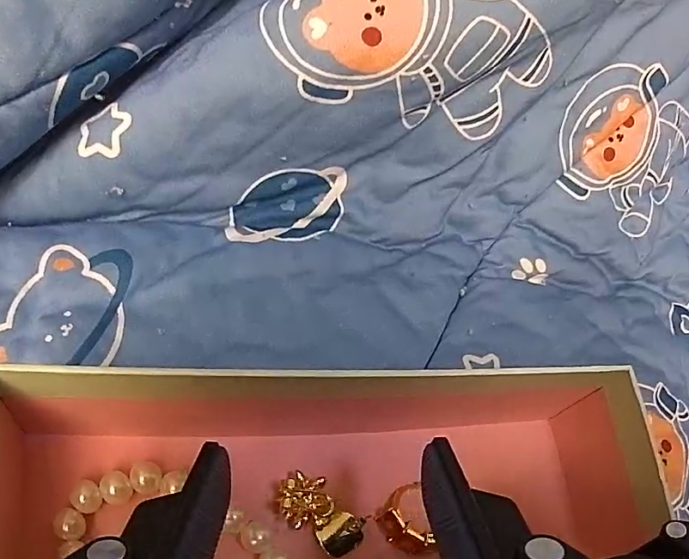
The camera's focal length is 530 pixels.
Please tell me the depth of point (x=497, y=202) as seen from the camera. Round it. 0.24 metres
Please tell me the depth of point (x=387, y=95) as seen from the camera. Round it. 0.19 metres
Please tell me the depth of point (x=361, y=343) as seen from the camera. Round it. 0.19 metres
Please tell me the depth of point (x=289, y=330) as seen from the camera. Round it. 0.18 metres
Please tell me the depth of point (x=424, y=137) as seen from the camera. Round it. 0.21 metres
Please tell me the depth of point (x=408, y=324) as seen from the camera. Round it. 0.20 metres
